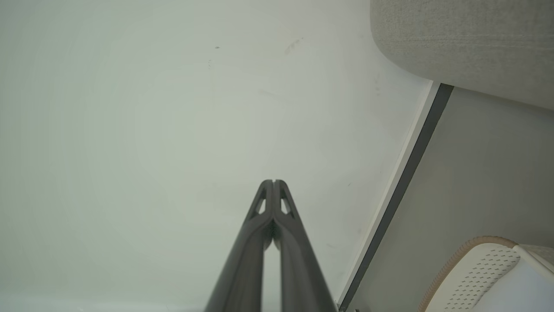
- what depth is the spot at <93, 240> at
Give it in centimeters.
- 70.7 cm
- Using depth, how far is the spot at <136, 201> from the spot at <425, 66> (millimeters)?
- 766 mm
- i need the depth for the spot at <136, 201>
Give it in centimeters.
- 64.1 cm
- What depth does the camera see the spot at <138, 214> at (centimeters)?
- 66.6 cm
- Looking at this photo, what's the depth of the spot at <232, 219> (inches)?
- 27.4 in
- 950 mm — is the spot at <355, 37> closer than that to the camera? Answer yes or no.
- yes
